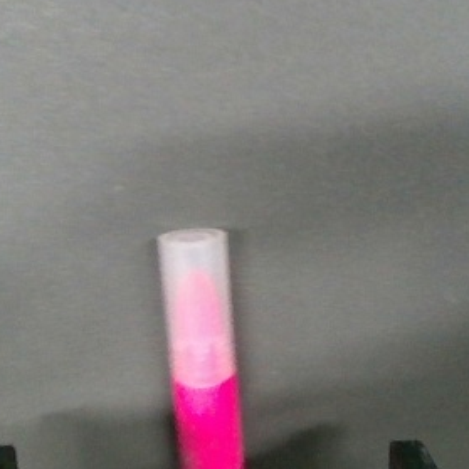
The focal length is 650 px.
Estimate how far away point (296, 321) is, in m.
0.16
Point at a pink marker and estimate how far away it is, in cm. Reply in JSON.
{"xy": [195, 276], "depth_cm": 15.1}
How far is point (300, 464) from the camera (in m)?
0.17
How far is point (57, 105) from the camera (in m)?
0.15
